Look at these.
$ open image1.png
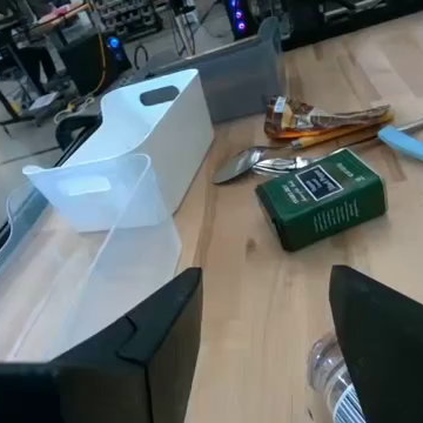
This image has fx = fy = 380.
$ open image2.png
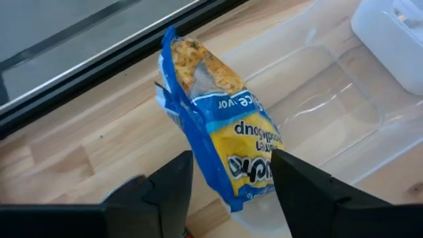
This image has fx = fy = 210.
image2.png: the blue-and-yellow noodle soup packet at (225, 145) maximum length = 12.6 centimetres.
